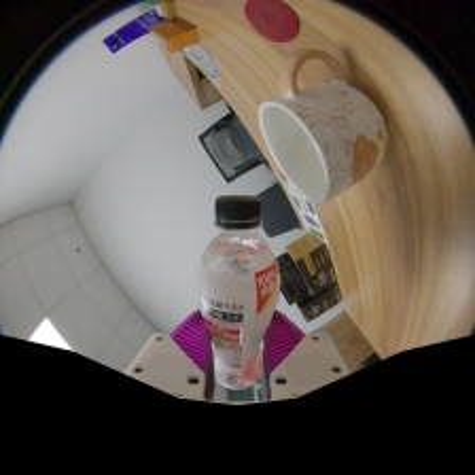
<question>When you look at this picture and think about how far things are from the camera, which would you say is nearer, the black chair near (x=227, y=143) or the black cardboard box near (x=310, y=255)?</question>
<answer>The black cardboard box.</answer>
